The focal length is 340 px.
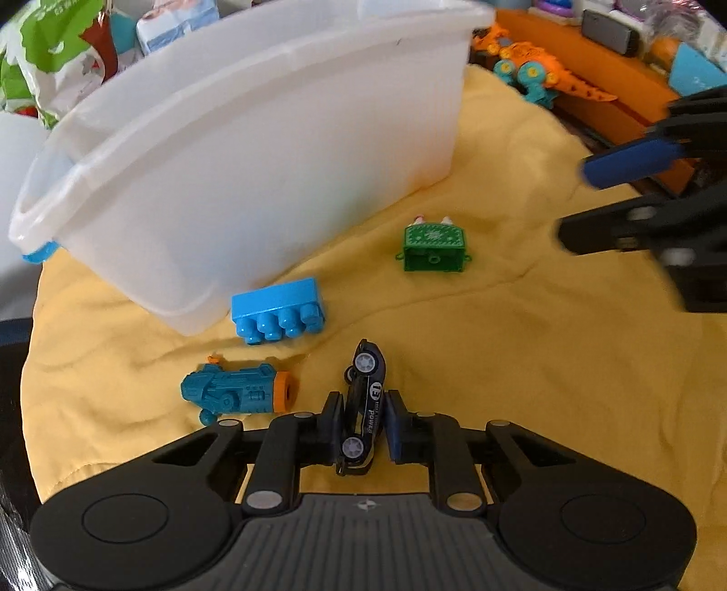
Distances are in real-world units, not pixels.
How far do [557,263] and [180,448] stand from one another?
208 mm

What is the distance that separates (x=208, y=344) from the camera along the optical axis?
183 mm

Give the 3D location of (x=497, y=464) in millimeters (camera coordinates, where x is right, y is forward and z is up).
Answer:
(37, 82, -40)

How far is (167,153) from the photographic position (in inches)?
3.83

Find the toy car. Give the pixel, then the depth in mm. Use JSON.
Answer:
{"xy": [365, 399], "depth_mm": 141}

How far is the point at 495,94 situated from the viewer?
24.8 centimetres

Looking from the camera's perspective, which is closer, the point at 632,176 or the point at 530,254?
the point at 632,176

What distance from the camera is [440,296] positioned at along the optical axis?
0.183m

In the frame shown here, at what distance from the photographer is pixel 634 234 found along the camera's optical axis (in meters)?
0.090

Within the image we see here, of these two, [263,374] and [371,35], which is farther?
[263,374]

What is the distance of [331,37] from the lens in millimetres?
93

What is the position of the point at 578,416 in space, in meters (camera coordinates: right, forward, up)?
(0.111, 0.143, -0.050)

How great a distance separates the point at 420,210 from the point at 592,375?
14.6 centimetres

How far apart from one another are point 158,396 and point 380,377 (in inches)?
5.18

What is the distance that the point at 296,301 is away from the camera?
0.538 feet

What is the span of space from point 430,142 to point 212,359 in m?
0.185

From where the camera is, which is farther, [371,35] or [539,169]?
[539,169]

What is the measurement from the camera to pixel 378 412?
13.9 cm
